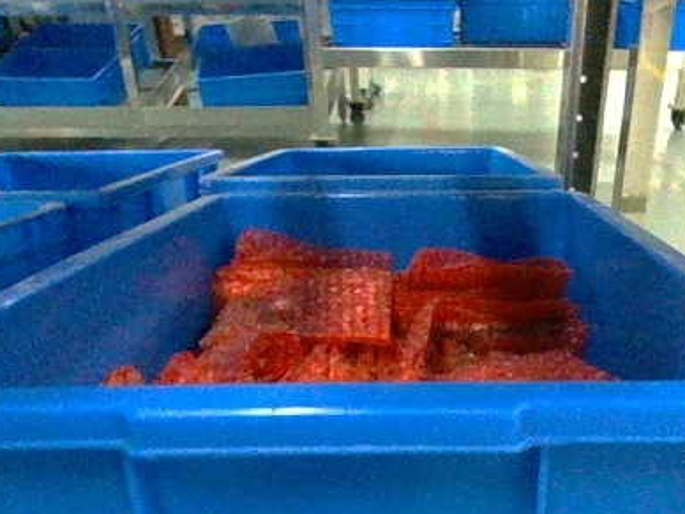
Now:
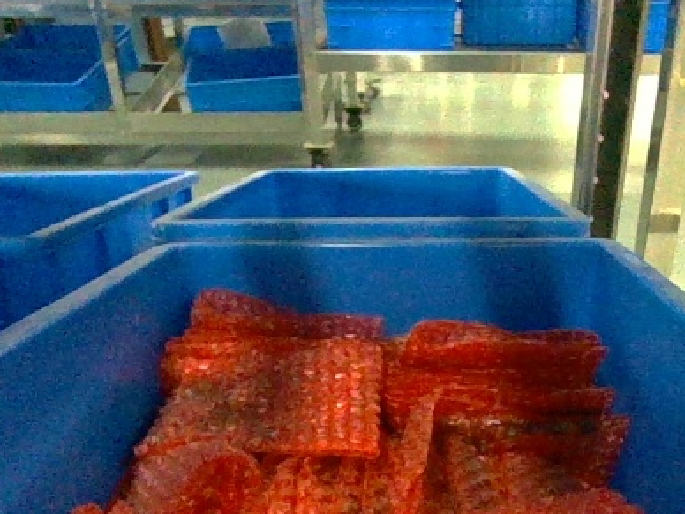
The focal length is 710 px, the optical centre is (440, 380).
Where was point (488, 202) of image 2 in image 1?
[481, 170]
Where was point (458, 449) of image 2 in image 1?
[452, 346]
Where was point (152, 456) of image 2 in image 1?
[215, 345]
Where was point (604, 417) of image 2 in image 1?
[568, 324]
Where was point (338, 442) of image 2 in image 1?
[359, 332]
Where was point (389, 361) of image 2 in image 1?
[396, 284]
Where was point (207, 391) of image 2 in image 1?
[252, 303]
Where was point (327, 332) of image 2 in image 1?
[346, 264]
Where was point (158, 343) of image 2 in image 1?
[209, 270]
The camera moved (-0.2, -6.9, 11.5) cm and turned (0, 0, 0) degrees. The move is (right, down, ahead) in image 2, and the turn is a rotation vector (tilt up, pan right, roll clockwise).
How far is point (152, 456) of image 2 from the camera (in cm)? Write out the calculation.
Same point in image 1: (215, 345)
Lens distortion: small
With the camera's turn undone = (215, 345) rotated by (0, 0, 0) degrees = (215, 345)
Disparity in y = 345 - 456 = -111 px
Pixels from centre = 345 - 380 = -35 px
Depth = (focal length × move down - pixels from centre × move ahead) / disparity = (710 × (-6.9) - (-35) × 11.5) / (-111) = (-4899 - (-402.5)) / (-111) = -4496.5 / (-111) = 40.5 cm
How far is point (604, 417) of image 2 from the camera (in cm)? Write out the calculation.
Same point in image 1: (568, 324)
Lens distortion: small
With the camera's turn undone = (568, 324) rotated by (0, 0, 0) degrees = (568, 324)
Disparity in y = 324 - 417 = -93 px
Pixels from centre = 324 - 380 = -56 px
Depth = (focal length × move down - pixels from centre × move ahead) / disparity = (710 × (-6.9) - (-56) × 11.5) / (-93) = (-4899 - (-644)) / (-93) = -4255 / (-93) = 45.8 cm
